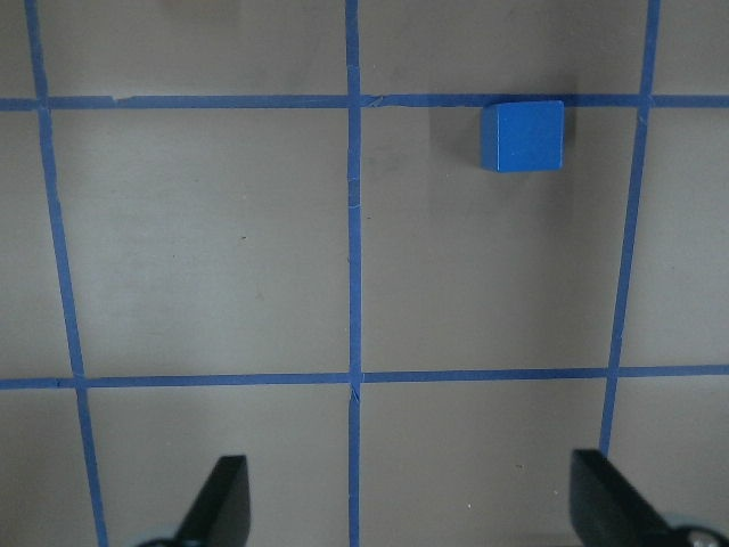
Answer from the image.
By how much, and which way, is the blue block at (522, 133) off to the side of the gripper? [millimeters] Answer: right by 101 millimeters
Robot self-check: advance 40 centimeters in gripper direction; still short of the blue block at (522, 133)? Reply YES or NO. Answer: NO
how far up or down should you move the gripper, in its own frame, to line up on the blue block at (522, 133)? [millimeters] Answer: up by 134 millimeters
